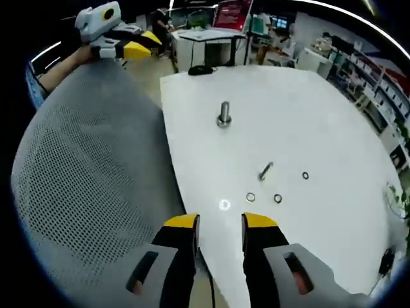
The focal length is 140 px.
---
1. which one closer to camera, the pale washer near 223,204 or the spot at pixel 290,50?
the pale washer near 223,204
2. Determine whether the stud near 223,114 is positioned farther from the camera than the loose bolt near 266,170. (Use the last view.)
yes
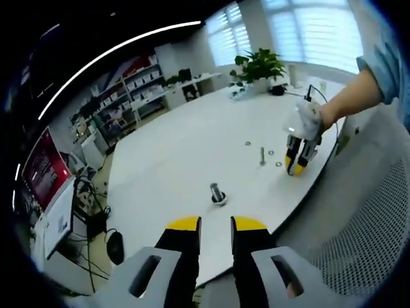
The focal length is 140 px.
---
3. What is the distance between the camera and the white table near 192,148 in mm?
571 millimetres
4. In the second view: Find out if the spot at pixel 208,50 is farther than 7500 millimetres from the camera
no
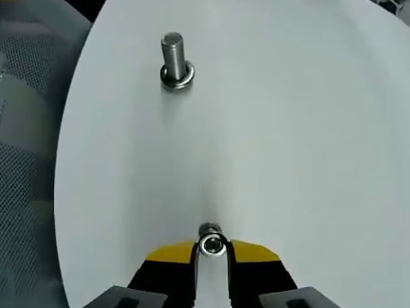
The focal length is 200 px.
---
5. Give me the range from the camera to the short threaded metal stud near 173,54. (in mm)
164 millimetres
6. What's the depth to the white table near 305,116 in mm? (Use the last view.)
213 millimetres
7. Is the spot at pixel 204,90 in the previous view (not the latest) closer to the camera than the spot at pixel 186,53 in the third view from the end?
no
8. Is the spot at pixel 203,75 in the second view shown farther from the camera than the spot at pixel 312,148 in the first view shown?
yes
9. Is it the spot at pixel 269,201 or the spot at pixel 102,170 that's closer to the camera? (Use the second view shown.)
the spot at pixel 269,201
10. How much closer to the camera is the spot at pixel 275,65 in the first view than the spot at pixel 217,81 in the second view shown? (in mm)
1569 millimetres
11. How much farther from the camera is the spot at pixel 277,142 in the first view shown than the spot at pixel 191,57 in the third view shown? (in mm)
87 millimetres
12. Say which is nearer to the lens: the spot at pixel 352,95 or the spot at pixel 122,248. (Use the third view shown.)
the spot at pixel 122,248
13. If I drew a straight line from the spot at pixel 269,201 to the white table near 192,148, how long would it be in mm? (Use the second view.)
384 millimetres
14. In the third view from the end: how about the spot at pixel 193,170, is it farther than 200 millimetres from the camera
yes
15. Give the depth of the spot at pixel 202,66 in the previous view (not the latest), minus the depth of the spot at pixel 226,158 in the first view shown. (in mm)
4197 millimetres
